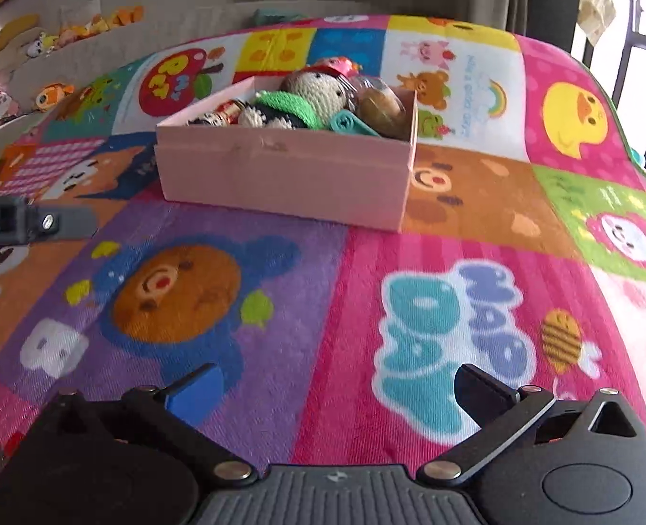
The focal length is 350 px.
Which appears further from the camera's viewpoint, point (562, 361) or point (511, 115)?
point (511, 115)

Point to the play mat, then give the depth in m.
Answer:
(333, 294), 0.206 m

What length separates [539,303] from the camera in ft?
0.659

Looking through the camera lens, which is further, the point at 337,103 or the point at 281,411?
the point at 337,103

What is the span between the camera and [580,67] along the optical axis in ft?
1.253

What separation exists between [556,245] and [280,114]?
0.817 ft

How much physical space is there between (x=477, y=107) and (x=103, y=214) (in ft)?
1.458

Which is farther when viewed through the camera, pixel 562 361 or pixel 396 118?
pixel 396 118

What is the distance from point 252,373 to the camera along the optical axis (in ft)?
0.538

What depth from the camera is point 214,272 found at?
0.714ft

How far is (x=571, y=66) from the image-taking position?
38.3 cm

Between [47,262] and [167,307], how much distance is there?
0.136 metres

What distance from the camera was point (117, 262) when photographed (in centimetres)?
22.4

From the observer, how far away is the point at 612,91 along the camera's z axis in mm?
2043

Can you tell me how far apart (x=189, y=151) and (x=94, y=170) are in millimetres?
202

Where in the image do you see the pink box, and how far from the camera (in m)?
(285, 180), 0.247 m

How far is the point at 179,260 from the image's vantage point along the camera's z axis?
0.226m

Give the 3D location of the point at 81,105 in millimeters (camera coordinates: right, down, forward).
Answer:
(-436, -288, 487)

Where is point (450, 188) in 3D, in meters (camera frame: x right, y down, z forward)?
(0.119, -0.070, 0.314)
